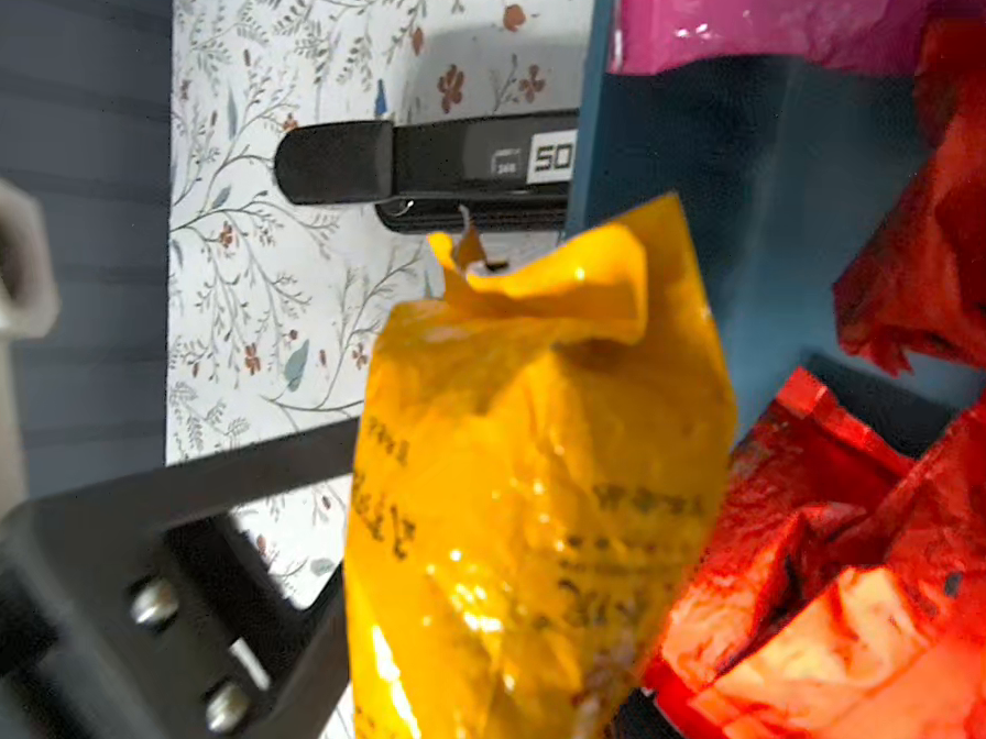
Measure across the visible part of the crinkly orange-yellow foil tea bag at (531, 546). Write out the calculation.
Actual size ≈ 4.1 cm
Opposite edges: (347, 526), (691, 565)
Apparent size = √((691 − 347)² + (565 − 526)²) = 346 px
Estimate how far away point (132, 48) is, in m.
0.510
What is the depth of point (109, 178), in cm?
51.7
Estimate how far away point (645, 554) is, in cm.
7.4
